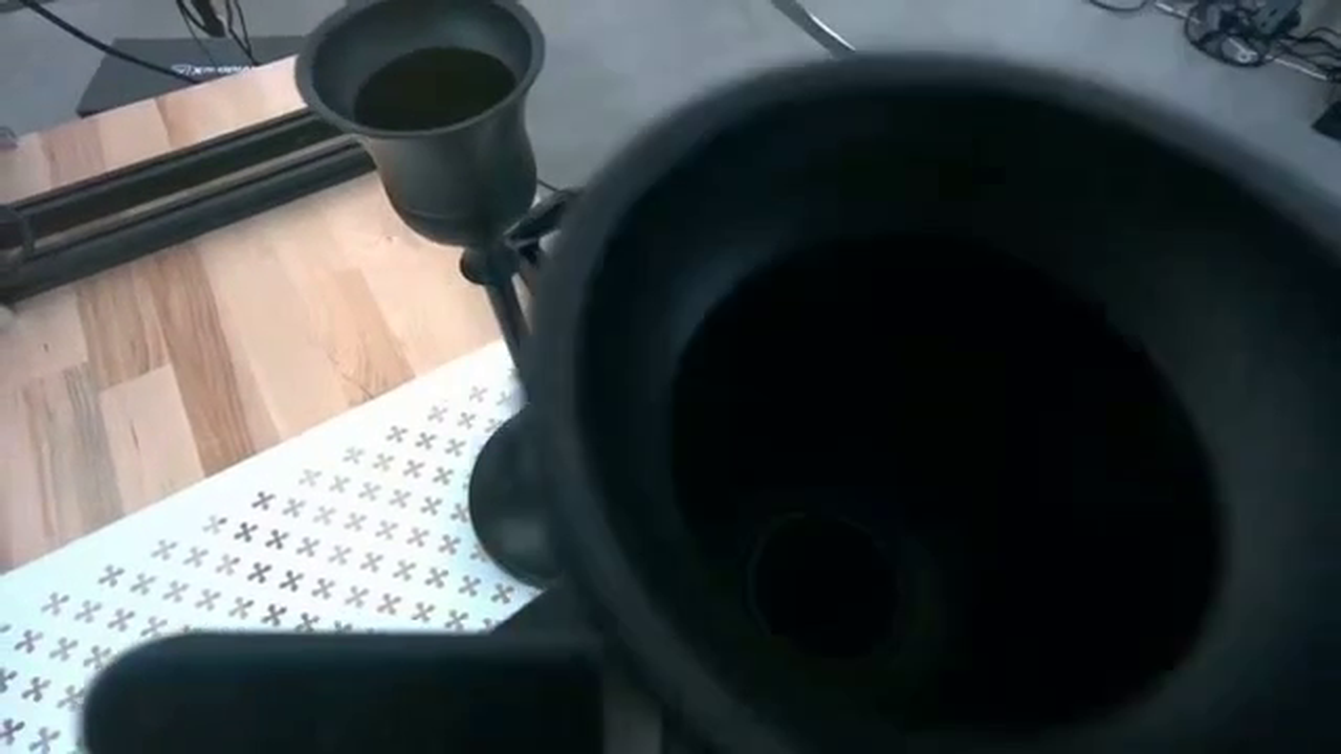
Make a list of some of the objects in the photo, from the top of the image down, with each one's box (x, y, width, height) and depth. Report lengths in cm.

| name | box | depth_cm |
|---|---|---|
| black goblet | [298, 0, 272, 586] | 9.9 |
| black metal rail | [0, 109, 373, 195] | 49.1 |
| white patterned placemat | [0, 343, 536, 411] | 22.9 |

